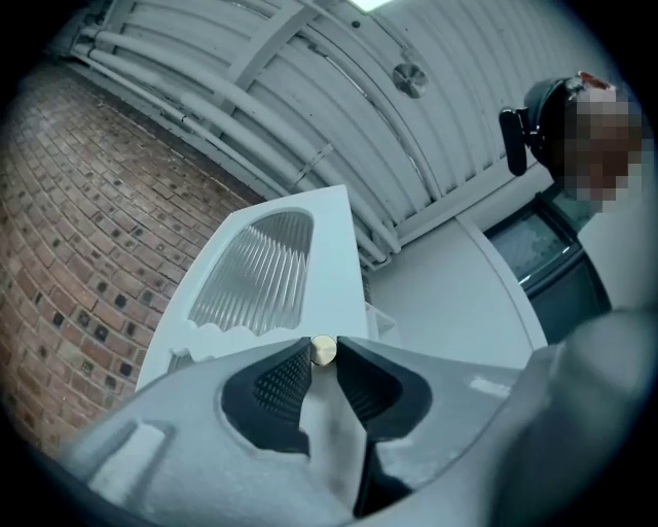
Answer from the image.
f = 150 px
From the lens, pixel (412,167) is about 112.7 cm away.
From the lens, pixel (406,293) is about 126.4 cm away.
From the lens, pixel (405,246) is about 151.1 cm away.
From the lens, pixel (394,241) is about 120.2 cm away.
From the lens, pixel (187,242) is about 50.6 cm away.
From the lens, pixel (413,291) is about 122.6 cm away.
